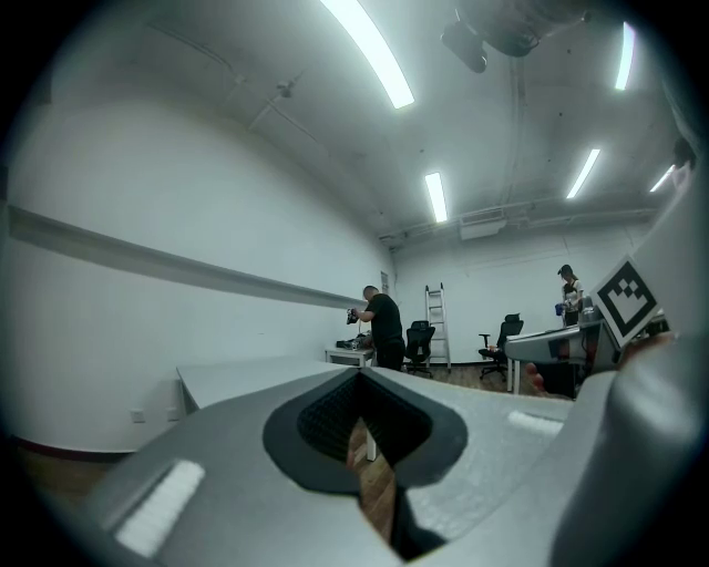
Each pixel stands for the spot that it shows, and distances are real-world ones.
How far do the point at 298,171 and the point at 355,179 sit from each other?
74.7 cm

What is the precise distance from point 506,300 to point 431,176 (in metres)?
2.775

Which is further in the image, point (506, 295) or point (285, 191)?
point (506, 295)

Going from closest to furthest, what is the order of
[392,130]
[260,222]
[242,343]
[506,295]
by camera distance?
[242,343]
[260,222]
[392,130]
[506,295]

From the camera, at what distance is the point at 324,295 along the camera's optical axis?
207.3 cm

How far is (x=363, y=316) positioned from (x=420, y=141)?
227.0 centimetres

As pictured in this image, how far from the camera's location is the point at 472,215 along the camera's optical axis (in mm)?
2498

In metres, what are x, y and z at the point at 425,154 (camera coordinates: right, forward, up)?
(0.965, 1.837, 1.770)

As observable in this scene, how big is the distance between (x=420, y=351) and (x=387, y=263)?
79.48 inches

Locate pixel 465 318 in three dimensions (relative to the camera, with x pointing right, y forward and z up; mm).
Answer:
(2216, 2956, -686)

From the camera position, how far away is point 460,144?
1.599 metres

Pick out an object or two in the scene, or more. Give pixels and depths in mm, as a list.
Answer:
- table (249, 379): 771 mm

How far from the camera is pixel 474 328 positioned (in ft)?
9.301

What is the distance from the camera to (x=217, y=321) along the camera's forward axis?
1.039 metres

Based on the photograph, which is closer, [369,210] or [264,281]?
[264,281]

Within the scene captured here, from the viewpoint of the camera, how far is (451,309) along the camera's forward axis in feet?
10.276

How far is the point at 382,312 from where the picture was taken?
1.689 m

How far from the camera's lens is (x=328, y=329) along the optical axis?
2035mm
